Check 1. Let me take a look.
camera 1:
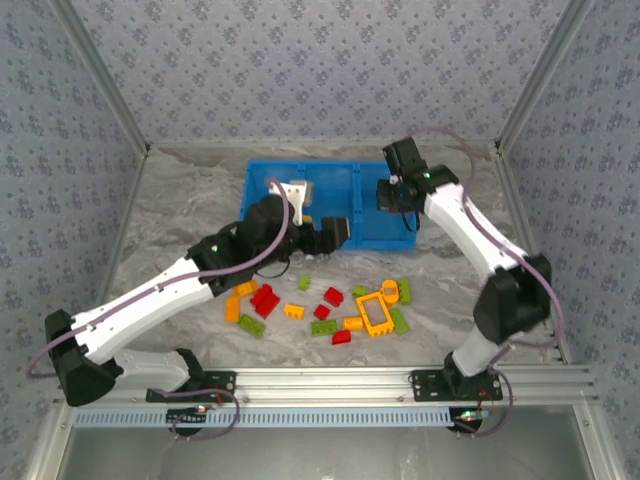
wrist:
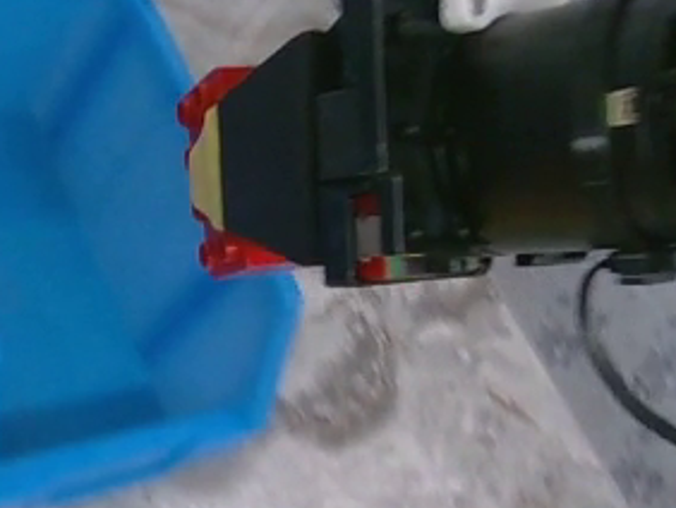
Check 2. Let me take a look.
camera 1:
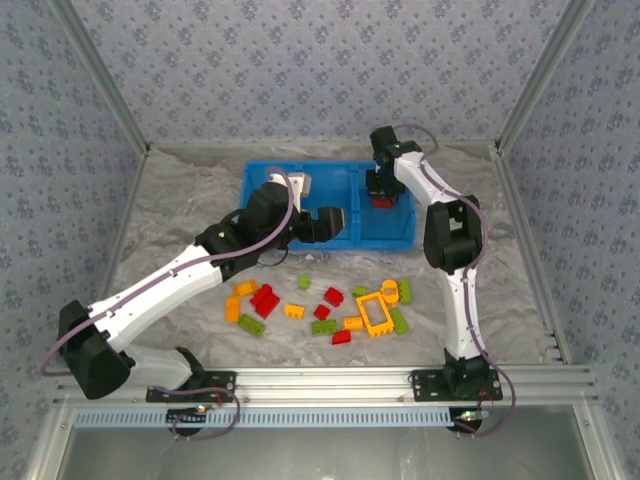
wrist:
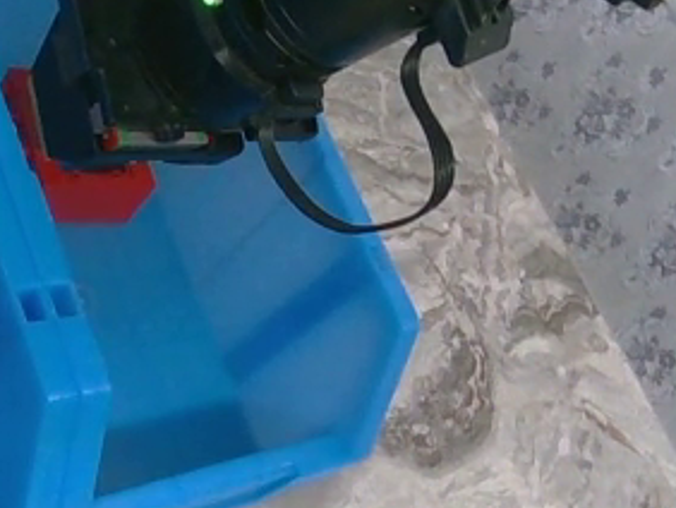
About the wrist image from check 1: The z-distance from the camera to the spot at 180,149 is 427 mm.
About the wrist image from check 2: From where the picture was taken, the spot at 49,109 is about 352 mm away.
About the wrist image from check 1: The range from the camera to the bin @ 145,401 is 454 mm.
